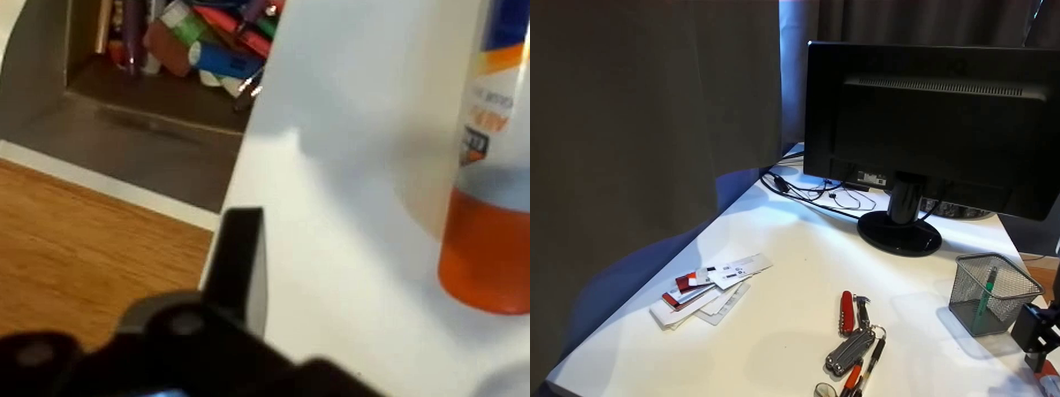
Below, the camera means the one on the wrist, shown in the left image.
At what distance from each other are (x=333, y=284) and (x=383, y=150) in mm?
42

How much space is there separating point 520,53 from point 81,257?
997 millimetres

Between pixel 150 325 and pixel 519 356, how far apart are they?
14.6 centimetres

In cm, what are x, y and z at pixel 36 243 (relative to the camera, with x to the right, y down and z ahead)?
(-29.4, 5.7, 113.3)

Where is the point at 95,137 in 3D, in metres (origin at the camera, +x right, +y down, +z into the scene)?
(-0.113, -0.042, 0.576)

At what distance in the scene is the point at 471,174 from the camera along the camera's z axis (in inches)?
7.49

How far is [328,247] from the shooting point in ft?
0.771

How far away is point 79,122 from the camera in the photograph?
0.592m

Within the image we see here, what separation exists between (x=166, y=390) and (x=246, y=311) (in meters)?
0.021

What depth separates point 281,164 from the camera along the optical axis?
230mm

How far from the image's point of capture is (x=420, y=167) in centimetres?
22.1

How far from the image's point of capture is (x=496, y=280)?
0.632ft

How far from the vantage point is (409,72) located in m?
0.214

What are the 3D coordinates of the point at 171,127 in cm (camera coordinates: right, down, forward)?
(-6.7, -5.3, 62.5)

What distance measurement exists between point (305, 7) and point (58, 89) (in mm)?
409

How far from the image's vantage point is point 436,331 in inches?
9.30

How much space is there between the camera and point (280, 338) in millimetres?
249
